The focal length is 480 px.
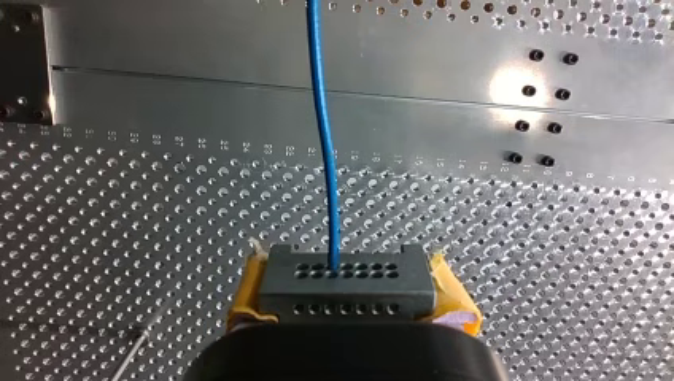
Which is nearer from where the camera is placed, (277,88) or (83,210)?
(277,88)

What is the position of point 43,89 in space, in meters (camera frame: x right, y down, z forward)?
(-0.256, -0.099, 0.416)

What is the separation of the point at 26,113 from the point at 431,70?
357 millimetres

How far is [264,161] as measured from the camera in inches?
17.34

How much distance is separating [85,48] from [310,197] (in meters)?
0.232

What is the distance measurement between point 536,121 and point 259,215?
0.879 ft

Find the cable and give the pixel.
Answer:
(323, 129)

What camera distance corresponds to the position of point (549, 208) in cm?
45.8

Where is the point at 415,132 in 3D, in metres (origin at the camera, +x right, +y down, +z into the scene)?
(0.069, -0.065, 0.434)

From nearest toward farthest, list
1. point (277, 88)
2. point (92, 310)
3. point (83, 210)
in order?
point (277, 88)
point (83, 210)
point (92, 310)

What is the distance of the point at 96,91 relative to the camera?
0.420 metres

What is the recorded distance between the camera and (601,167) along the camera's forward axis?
1.461ft

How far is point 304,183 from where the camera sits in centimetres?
44.7

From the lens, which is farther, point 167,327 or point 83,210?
point 167,327

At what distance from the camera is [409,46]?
0.411m

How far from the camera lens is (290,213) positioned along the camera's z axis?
1.497 feet

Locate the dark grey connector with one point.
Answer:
(347, 296)

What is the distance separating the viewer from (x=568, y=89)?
16.67 inches

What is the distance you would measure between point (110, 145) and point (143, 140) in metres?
0.031
